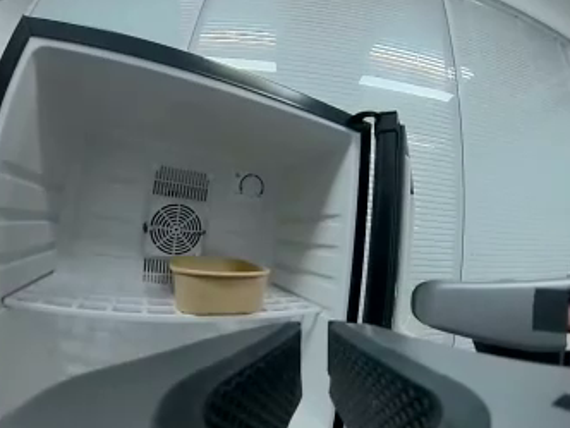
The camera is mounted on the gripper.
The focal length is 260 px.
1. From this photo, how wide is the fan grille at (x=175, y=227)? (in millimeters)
It's about 84 mm across.
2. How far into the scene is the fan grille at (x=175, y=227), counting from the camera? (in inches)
14.9 in from the camera.
